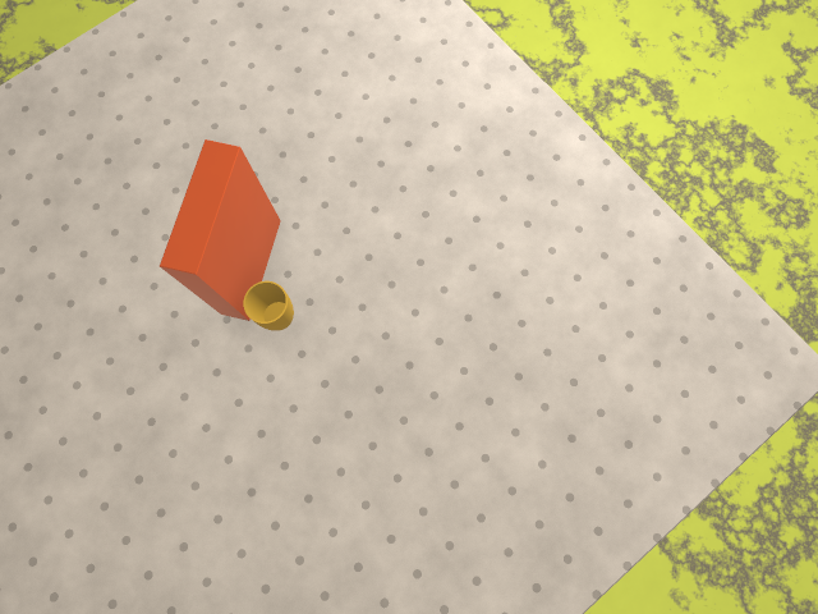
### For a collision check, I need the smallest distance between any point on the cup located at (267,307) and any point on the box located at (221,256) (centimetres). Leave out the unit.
0.8

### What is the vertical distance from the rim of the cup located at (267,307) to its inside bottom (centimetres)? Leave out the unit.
6.2

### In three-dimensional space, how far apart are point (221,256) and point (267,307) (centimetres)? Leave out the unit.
13.8

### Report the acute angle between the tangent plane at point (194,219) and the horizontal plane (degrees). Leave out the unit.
0

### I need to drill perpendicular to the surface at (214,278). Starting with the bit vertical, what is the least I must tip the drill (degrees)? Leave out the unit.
90

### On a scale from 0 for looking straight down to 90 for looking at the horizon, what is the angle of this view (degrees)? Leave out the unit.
15

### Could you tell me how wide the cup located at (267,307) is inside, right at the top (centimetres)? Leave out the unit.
4.5

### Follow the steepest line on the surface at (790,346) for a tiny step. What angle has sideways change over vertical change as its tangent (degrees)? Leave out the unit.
90

